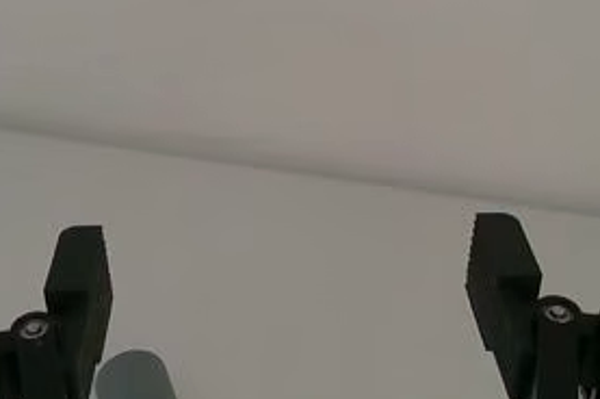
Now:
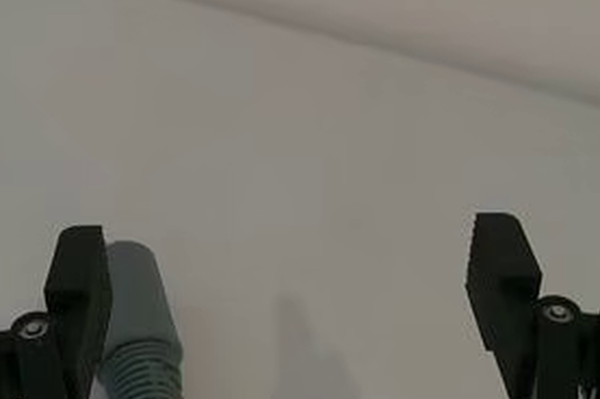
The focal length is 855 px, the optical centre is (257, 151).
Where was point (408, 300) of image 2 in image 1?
[399, 392]
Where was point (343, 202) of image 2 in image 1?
[334, 313]
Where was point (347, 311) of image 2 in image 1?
out of view
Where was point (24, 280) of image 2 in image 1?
hidden
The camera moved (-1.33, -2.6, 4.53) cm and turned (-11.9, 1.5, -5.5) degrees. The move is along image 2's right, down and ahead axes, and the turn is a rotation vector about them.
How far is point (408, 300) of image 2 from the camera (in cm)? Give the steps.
In image 1: (399, 392)
Lens distortion: small
Without the rotation = (399, 392) rotated by (11.9, -1.5, 5.5) degrees = (357, 219)
Disparity in y = 219 - 300 = -81 px
Pixels from centre = 219 - 151 = 68 px
Depth = (focal length * move down - pixels from centre * move ahead) / disparity = (855 * (-2.6) - 68 * 4.53) / (-81) = (-2223 - 308.04) / (-81) = -2531.04 / (-81) = 31.2 cm
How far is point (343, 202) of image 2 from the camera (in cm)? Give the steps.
In image 1: (334, 313)
Lens distortion: small
Without the rotation = (334, 313) rotated by (11.9, -1.5, 5.5) degrees = (303, 139)
Disparity in y = 139 - 202 = -63 px
Pixels from centre = 139 - 151 = -12 px
Depth = (focal length * move down - pixels from centre * move ahead) / disparity = (855 * (-2.6) - (-12) * 4.53) / (-63) = (-2223 - (-54.36)) / (-63) = -2168.64 / (-63) = 34.4 cm
